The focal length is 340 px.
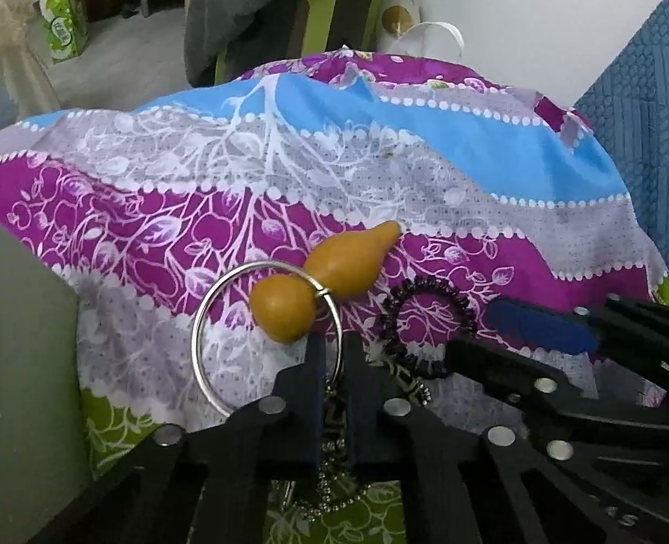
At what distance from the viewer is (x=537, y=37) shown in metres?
0.327

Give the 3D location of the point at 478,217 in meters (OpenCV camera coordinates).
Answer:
(0.076, -0.028, 0.166)

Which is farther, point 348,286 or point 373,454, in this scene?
point 348,286

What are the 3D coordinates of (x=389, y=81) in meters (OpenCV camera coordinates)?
(0.042, -0.144, 0.225)

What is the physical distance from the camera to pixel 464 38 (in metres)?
0.471

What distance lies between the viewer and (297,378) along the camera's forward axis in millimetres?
94

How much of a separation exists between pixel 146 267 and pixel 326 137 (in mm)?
121

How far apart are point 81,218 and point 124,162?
50mm

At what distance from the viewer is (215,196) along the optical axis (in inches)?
5.88

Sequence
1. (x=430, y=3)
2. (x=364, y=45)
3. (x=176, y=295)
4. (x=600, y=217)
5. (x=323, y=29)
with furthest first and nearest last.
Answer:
(x=364, y=45) → (x=430, y=3) → (x=323, y=29) → (x=600, y=217) → (x=176, y=295)

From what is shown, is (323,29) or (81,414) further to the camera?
(323,29)

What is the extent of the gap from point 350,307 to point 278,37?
601mm

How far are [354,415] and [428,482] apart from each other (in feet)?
0.094

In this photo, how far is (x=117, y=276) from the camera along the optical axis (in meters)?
0.116

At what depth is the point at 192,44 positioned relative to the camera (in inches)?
21.86

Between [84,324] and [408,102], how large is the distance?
0.231m

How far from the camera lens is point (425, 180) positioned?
0.561 ft

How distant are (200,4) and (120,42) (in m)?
0.661

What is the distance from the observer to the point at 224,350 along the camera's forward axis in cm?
13.1

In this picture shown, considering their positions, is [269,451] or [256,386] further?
[256,386]

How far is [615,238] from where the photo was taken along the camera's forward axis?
0.585ft

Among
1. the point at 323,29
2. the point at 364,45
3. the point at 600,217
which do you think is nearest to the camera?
the point at 600,217

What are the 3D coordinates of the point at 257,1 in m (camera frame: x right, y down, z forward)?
(-0.117, -0.408, 0.380)
